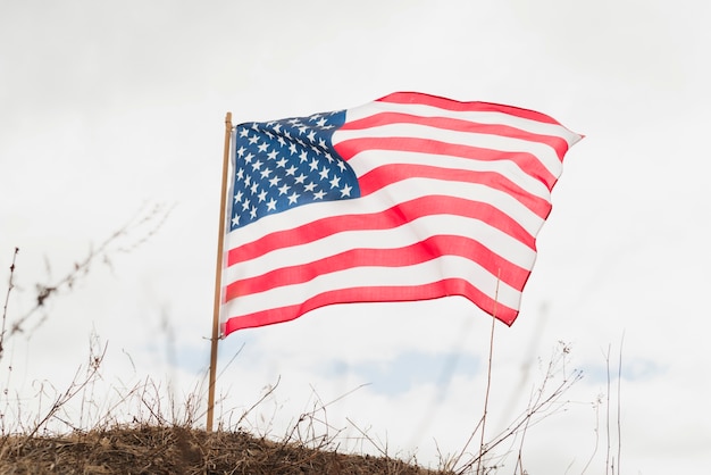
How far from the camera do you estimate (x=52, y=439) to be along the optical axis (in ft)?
17.1

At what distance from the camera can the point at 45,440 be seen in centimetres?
517

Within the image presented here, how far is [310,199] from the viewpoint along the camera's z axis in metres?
6.61

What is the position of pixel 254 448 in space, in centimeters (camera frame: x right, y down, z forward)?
(-68, 143, 557)

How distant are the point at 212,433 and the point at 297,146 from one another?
251 centimetres

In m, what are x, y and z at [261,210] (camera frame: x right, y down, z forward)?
(-0.76, -0.22, 6.67)

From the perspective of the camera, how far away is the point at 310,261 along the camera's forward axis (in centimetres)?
633

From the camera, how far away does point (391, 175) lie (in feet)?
21.6

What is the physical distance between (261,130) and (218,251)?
1.19 meters

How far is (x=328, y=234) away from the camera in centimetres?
641

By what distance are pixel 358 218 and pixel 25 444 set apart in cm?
288

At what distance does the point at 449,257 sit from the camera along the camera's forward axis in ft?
20.2

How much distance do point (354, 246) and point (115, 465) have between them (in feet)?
7.89

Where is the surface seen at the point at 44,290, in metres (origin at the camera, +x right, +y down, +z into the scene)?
(-1.09, 0.19, 2.88)

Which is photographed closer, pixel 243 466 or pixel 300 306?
pixel 243 466

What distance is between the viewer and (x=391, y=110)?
7066 millimetres

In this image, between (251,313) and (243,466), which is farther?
(251,313)

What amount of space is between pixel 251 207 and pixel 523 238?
2.20 metres

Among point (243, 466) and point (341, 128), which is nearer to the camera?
point (243, 466)

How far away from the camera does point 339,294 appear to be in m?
6.15

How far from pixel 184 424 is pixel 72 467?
2.80 ft
